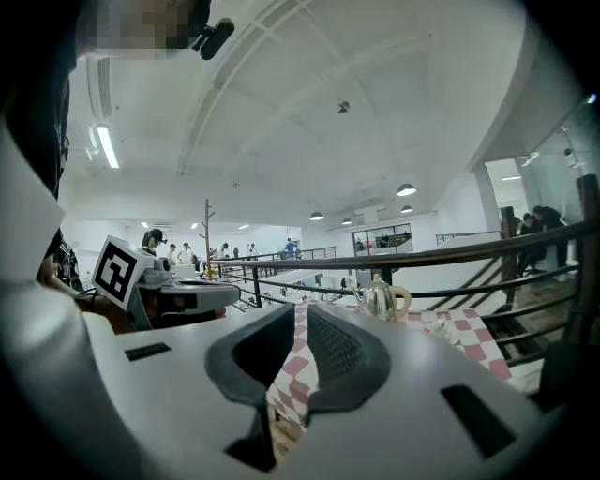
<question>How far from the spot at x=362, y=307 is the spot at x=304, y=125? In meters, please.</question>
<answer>approx 3.316 m</answer>
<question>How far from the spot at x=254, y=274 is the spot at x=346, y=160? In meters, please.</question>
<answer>approx 3.740 m</answer>
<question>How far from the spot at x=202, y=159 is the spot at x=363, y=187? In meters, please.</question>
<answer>approx 5.178 m</answer>
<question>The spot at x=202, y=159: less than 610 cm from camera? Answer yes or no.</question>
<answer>yes</answer>
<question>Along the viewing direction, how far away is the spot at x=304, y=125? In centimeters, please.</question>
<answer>It's 250.7 cm away.</answer>
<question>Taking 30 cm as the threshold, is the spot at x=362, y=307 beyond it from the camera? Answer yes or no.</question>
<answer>yes</answer>
